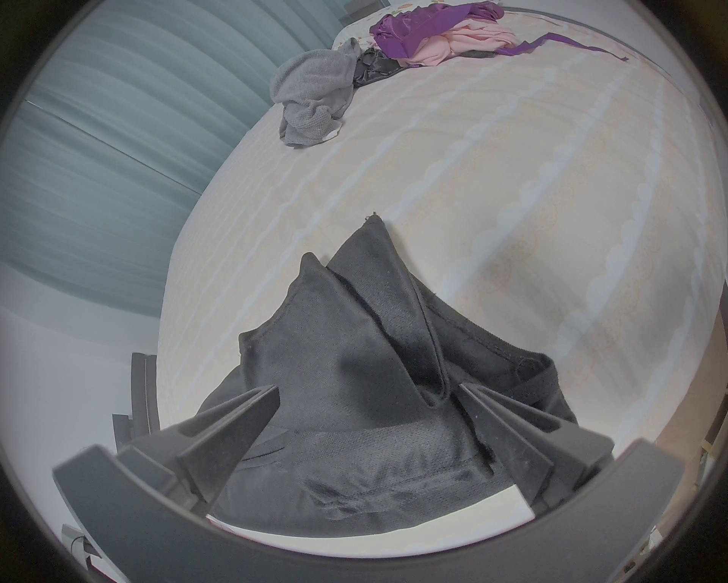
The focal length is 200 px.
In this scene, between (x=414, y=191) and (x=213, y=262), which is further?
(x=213, y=262)

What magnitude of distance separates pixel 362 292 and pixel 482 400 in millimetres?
100

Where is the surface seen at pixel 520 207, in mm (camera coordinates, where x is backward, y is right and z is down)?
(-108, 109, -58)

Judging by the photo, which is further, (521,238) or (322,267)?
(322,267)

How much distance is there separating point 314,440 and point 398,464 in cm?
7.0

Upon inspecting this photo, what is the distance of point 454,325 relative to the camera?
112 mm

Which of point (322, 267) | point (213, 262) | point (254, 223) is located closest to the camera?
point (322, 267)

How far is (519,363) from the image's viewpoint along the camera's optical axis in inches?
3.30

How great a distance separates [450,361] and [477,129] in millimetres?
204

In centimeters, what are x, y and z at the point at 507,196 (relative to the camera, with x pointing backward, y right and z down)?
(-11.4, 10.4, -6.9)

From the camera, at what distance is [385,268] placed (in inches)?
5.40

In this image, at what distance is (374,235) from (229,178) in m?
0.739

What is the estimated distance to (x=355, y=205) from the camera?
183 mm

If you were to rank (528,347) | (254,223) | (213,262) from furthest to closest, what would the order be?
(213,262), (254,223), (528,347)

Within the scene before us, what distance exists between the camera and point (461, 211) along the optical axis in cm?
13.0

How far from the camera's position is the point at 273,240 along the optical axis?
0.242 metres

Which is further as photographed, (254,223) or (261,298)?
(254,223)

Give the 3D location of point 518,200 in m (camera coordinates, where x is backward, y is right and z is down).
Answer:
(-0.109, 0.110, -0.064)

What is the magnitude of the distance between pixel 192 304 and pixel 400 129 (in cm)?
56.8

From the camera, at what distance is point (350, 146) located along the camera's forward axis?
0.713 ft

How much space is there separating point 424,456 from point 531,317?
0.099m

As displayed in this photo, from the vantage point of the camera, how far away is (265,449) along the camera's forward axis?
6.25 inches

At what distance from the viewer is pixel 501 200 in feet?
0.381
